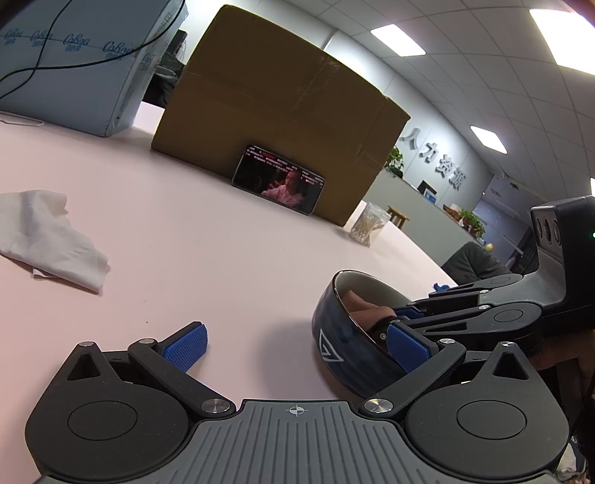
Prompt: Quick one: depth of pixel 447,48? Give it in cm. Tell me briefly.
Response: The distance between the lens and pixel 447,48 is 211.1 centimetres.

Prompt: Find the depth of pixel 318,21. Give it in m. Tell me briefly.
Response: Pixel 318,21 appears at a camera distance of 3.016 metres.

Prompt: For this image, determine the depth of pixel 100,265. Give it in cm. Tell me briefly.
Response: Pixel 100,265 lies at roughly 14.6 centimetres from the camera.

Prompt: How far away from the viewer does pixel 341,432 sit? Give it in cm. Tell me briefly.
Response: The range from the camera to pixel 341,432 is 5.2 centimetres.

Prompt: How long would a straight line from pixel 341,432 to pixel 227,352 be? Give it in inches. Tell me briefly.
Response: Straight-line distance, pixel 341,432 to pixel 227,352: 4.6 inches.

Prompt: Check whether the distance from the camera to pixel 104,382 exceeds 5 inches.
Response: Nope

